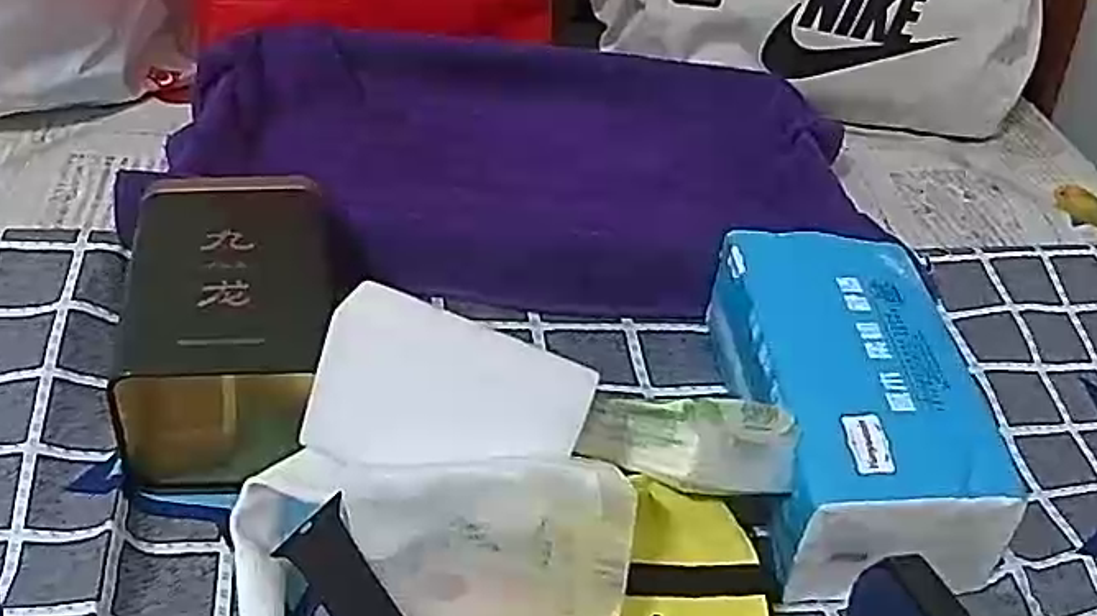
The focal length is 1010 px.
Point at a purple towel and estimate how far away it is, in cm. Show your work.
Pixel: (493, 161)
Edge pixels: (165, 145), (857, 209)
Apparent size = sqrt((857 - 165)**2 + (209 - 145)**2) = 695 px
Physical size ~ 35.3 cm
Distance = focal length * physical size / apparent size = 1010 * 35.3 / 695 = 51.3 cm
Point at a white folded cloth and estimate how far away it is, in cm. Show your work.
Pixel: (444, 390)
Edge pixels: (320, 366), (567, 457)
Apparent size = sqrt((567 - 320)**2 + (457 - 366)**2) = 263 px
Physical size ~ 7.8 cm
Distance = focal length * physical size / apparent size = 1010 * 7.8 / 263 = 30.0 cm
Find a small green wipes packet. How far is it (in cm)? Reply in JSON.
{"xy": [690, 439], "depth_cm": 30.2}
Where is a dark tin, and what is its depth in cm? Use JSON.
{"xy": [222, 326], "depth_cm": 34.6}
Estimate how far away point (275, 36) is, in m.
0.598
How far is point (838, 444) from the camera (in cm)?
31.9
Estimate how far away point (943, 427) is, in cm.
32.3
